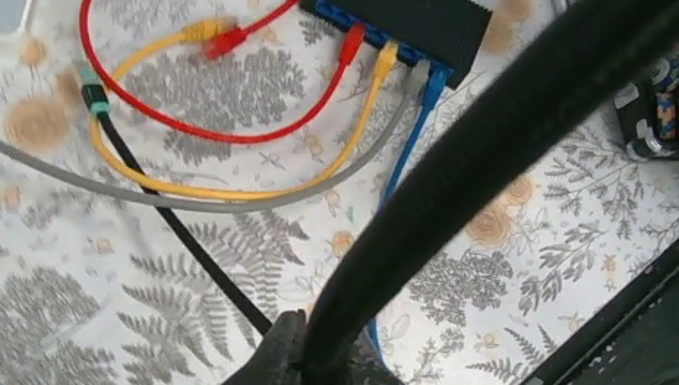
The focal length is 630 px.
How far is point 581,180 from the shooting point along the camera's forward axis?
1.719ft

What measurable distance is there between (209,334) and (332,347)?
0.320 m

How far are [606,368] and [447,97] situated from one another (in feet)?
0.797

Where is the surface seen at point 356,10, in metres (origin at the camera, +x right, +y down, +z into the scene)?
(0.012, -0.136, 0.489)

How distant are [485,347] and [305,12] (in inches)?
11.46

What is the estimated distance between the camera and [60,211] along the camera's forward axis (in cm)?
40.2

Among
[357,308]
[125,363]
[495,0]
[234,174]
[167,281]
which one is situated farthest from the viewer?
[495,0]

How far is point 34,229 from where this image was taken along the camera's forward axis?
0.393 metres

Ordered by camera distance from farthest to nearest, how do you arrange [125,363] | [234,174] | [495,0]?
[495,0] > [234,174] > [125,363]

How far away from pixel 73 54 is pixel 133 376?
0.226 metres

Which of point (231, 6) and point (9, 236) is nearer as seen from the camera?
point (9, 236)

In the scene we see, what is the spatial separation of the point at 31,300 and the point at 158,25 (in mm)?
216

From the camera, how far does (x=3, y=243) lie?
1.263 ft

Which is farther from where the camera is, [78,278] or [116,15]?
[116,15]

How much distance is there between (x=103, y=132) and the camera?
16.81 inches

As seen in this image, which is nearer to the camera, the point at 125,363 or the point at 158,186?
the point at 125,363

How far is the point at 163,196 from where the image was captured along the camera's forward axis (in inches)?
16.56

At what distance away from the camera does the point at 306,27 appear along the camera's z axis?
50.3cm

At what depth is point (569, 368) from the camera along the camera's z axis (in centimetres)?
46.2

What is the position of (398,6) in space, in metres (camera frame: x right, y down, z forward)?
(0.045, -0.142, 0.500)

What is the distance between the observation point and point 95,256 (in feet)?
1.304

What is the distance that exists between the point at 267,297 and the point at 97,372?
0.116 metres

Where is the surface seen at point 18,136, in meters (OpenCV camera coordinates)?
(-0.211, -0.036, 0.411)
